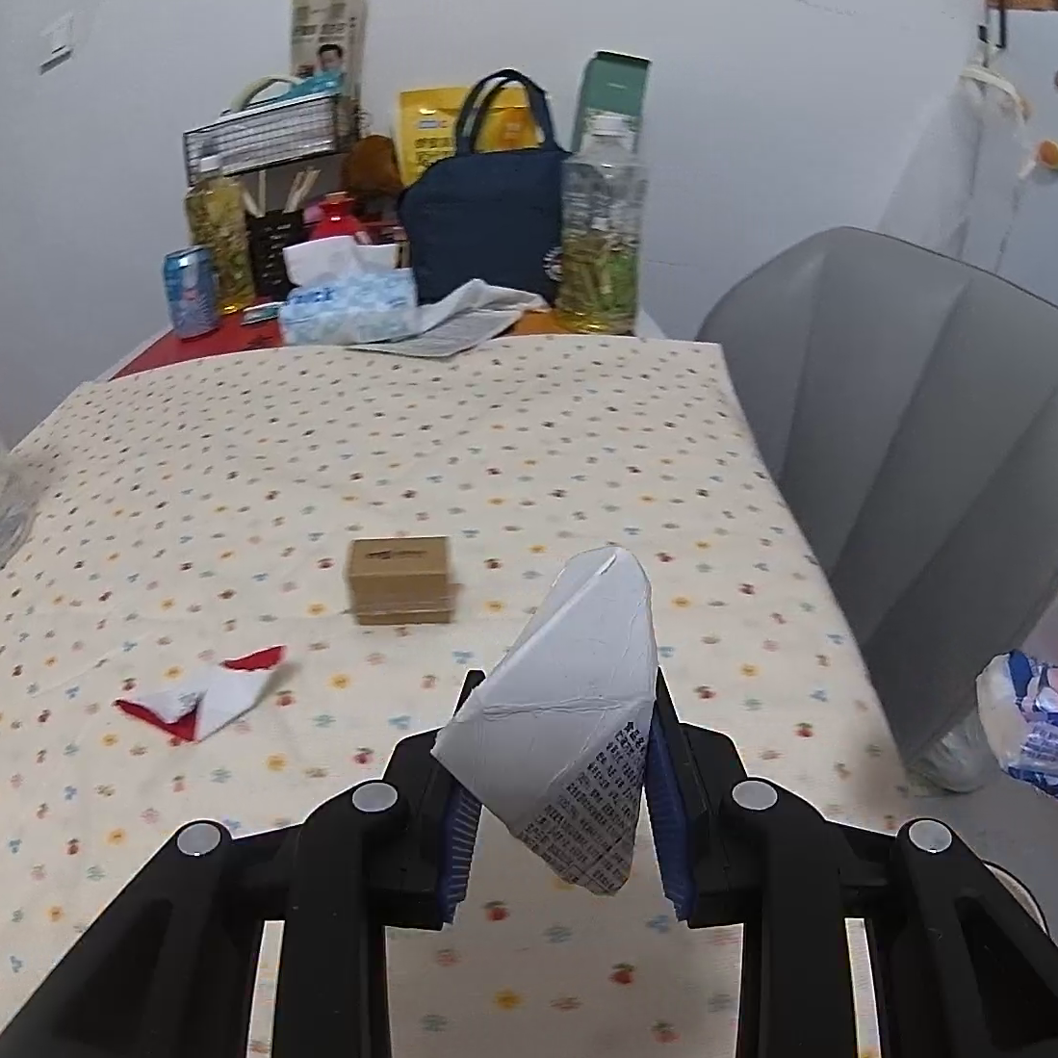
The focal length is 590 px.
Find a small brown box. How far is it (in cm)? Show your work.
Position in the image: (400, 581)
Opposite edges: (347, 583), (454, 580)
Size in the image = √((454 − 347)² + (583 − 580)²) = 107 px
Real size ≈ 4.8 cm
Distance = focal length × real size ÷ size in the image = 590 × 4.8 ÷ 107 = 26.5 cm
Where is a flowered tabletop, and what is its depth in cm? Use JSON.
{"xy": [194, 498], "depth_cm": 33.8}
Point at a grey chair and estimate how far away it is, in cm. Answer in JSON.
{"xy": [927, 459], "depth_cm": 50.0}
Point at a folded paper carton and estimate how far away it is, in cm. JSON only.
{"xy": [565, 725], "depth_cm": 9.1}
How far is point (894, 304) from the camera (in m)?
0.52
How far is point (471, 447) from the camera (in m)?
0.39
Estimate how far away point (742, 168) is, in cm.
83.7
